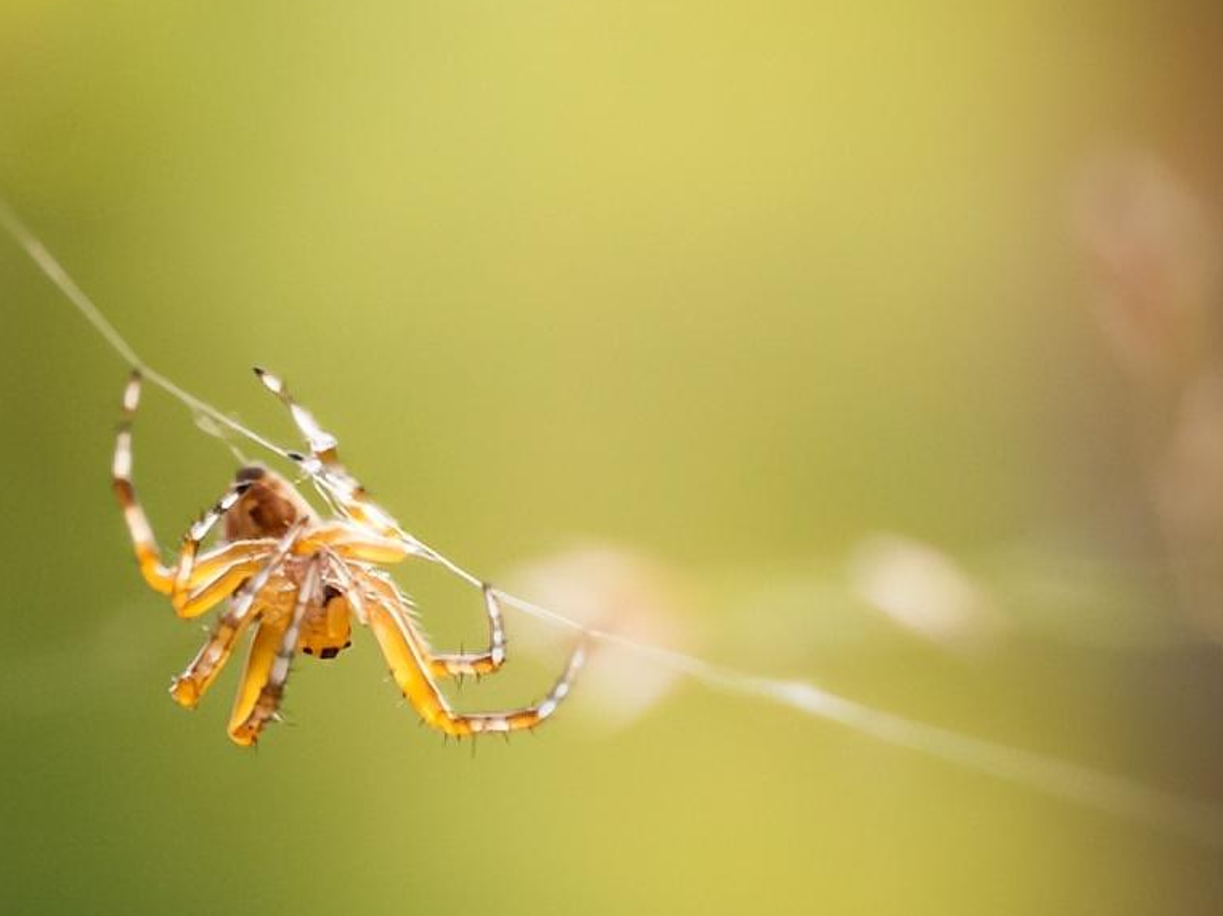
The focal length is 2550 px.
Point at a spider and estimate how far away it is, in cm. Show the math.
Location: (305, 587)
Endpoints: (114, 470), (541, 722)
Size in pixels = sqrt((541 - 114)^2 + (722 - 470)^2) = 496 px
Actual size ≈ 1.5 cm
Distance = focal length * actual size / size in pixels = 2550 * 1.5 / 496 = 7.7 cm
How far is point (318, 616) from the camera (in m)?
0.077
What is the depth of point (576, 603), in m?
0.074
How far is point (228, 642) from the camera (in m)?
0.081
